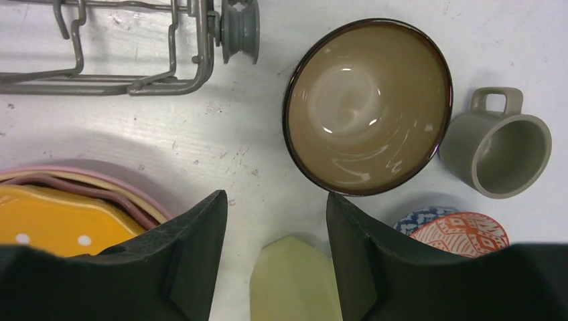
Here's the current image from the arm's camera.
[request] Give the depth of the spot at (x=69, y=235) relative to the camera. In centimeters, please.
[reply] 18.8cm
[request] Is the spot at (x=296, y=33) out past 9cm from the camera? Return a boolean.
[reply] true
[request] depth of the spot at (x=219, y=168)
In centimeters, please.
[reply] 24.0cm
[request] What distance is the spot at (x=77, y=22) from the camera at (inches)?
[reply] 7.5in
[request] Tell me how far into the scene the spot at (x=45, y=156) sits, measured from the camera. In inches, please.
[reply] 8.5in
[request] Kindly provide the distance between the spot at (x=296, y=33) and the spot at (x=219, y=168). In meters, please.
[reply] 0.122m
